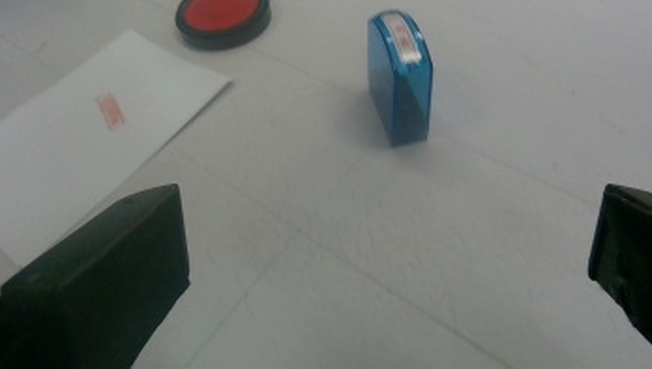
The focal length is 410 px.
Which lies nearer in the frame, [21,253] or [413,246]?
[413,246]

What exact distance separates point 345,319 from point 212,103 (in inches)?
6.25

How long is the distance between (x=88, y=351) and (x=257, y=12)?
0.27 metres

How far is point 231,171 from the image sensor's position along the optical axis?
232mm

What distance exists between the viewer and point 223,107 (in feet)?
0.85

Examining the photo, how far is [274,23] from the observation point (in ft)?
0.98

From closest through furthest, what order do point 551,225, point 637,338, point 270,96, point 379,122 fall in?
point 637,338 < point 551,225 < point 379,122 < point 270,96

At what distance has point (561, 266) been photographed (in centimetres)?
18.0

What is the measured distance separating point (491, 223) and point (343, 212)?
7.3 cm

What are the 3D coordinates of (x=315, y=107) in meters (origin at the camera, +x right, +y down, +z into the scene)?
(-0.006, -0.047, 0.250)

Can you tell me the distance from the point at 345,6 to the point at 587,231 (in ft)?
0.73

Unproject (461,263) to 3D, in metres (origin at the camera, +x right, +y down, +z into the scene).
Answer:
(0.063, 0.037, 0.187)

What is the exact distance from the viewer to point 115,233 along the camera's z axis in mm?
69

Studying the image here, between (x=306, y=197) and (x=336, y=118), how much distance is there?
0.06m

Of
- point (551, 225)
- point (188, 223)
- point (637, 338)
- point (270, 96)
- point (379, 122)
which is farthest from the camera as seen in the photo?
point (270, 96)

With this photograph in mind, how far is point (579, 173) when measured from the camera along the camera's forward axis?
8.03 inches

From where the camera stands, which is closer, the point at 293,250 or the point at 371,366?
the point at 371,366

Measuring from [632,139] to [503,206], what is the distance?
8.7 cm

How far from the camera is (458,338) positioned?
0.17m

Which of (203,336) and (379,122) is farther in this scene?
(379,122)

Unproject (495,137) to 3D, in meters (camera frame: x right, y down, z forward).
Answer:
(0.095, -0.026, 0.222)

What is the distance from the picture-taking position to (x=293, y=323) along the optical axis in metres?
0.18

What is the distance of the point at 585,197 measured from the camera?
19.6cm
